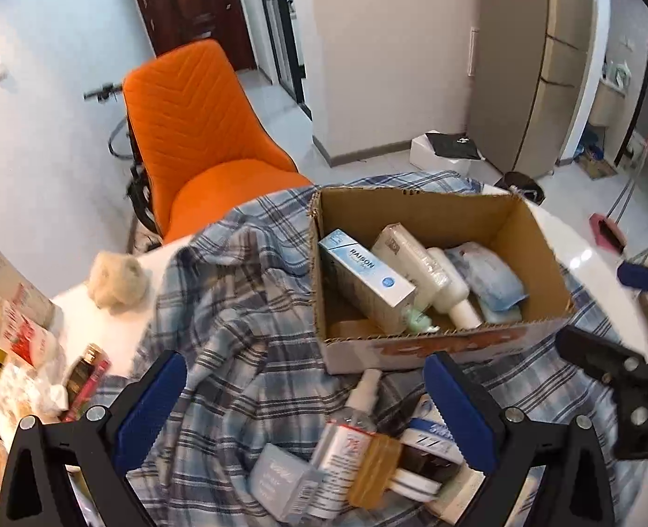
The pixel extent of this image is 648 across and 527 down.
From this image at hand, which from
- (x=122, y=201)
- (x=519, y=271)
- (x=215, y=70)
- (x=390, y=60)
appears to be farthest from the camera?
(x=122, y=201)

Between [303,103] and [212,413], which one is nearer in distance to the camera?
[212,413]

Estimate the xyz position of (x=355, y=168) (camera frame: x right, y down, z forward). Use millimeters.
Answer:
(189, -557, 1618)

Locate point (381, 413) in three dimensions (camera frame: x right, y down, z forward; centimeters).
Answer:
(4.9, 12.3, 21.1)

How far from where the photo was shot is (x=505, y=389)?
0.21 m

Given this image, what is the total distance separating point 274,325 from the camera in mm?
263

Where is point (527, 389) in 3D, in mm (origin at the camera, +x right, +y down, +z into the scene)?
(202, 121, 210)

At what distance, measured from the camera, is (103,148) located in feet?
3.93

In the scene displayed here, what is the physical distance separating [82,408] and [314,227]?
337mm

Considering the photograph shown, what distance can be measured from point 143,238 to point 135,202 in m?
0.22

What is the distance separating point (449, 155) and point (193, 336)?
4.733 ft

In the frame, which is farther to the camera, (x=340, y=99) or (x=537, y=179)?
(x=537, y=179)

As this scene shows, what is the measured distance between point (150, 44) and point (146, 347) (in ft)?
12.77

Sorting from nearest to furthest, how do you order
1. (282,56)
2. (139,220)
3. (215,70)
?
(215,70), (139,220), (282,56)

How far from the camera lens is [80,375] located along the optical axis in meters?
0.24

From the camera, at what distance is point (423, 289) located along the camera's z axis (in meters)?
0.23

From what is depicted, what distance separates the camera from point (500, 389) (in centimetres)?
21.2

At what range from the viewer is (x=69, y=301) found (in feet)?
1.05

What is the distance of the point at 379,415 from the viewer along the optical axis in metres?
0.21

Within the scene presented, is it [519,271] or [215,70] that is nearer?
[519,271]

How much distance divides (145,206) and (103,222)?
26.0cm

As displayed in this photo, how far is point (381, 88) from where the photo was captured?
1306 millimetres

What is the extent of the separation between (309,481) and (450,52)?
182.7 centimetres
